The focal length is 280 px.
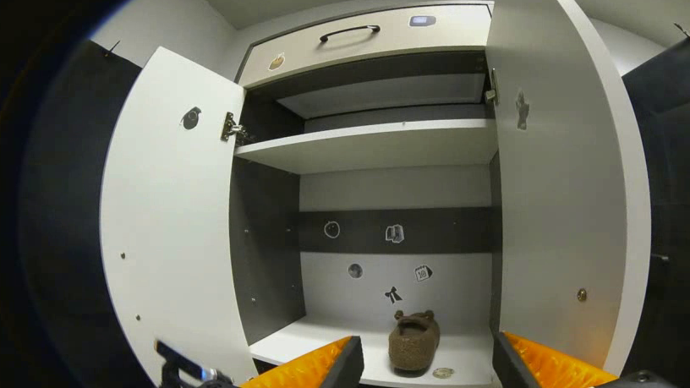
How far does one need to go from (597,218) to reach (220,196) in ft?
1.71

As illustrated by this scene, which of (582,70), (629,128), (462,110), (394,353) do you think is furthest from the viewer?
(462,110)

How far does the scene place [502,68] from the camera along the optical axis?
24.6 centimetres

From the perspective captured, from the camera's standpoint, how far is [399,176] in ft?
2.17

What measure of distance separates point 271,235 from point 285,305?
0.674ft

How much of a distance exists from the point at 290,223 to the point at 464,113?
545mm

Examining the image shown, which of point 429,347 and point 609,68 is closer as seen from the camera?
point 609,68

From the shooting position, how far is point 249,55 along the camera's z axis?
1.749ft

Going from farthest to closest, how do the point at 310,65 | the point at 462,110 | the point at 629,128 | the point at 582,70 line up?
the point at 462,110
the point at 310,65
the point at 582,70
the point at 629,128

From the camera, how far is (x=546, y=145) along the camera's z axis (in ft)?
0.49

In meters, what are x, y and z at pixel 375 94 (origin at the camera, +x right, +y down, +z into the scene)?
(0.057, -0.258, 0.577)

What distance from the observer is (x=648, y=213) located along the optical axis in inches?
2.14

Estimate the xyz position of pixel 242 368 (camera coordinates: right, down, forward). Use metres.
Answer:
(-0.240, 0.372, 0.411)

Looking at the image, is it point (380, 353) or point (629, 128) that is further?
point (380, 353)

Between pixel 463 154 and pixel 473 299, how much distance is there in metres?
0.39

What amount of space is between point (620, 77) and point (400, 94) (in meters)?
0.54

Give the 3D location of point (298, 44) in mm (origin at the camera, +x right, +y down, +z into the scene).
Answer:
(-119, -345, 475)

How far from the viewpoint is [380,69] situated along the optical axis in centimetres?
45.7

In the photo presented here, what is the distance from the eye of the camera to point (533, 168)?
0.18 metres

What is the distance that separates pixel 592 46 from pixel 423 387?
0.50m

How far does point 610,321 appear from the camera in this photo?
0.193 feet

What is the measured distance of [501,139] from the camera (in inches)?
11.50

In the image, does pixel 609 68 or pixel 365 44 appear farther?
pixel 365 44
